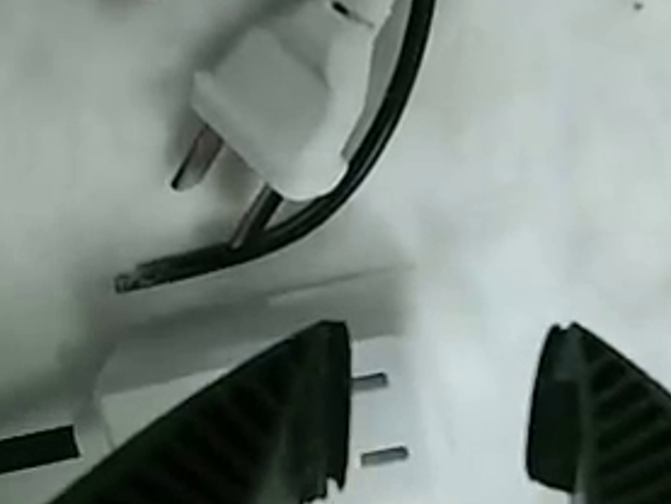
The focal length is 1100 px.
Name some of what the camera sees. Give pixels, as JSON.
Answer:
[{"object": "outlet socket", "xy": [221, 350]}]

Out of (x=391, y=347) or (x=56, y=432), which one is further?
(x=56, y=432)

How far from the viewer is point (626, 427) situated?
0.111 m

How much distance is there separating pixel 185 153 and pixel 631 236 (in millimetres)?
68

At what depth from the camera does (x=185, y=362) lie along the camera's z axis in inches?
6.52

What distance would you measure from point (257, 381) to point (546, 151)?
0.062 m

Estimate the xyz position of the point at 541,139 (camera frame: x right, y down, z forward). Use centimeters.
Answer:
(3.0, -1.7, 16.0)

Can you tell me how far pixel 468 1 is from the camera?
0.504 ft

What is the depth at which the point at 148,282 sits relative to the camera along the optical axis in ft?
0.563

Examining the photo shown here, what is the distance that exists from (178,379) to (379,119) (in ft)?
0.157

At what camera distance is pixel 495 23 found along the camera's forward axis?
6.08 inches

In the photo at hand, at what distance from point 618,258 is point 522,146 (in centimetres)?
2.3

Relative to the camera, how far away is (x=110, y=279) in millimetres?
174

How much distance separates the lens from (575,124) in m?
0.159

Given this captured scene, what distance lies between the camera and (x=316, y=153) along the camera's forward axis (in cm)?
15.0

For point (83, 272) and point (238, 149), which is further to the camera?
point (83, 272)

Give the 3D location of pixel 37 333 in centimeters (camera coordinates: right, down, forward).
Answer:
(-4.7, 1.3, 17.9)
